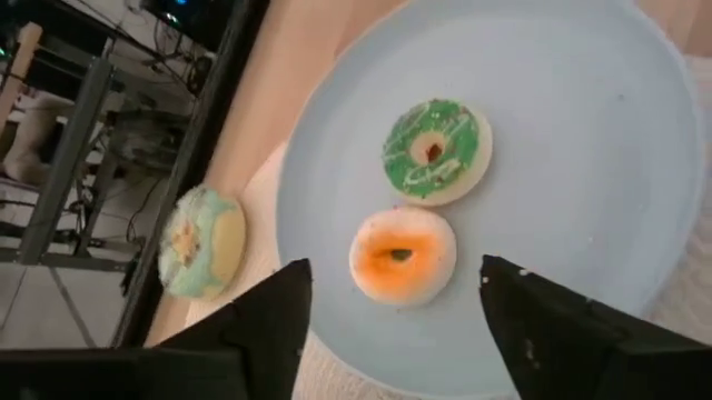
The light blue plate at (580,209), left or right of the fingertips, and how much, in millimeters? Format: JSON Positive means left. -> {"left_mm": -74}
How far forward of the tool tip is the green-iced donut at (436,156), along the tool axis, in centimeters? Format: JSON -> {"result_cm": 6.4}
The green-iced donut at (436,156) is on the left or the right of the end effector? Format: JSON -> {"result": "right"}
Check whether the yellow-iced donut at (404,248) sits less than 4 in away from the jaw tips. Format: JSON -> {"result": true}
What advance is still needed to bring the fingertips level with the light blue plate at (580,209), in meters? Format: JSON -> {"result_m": 0.031}
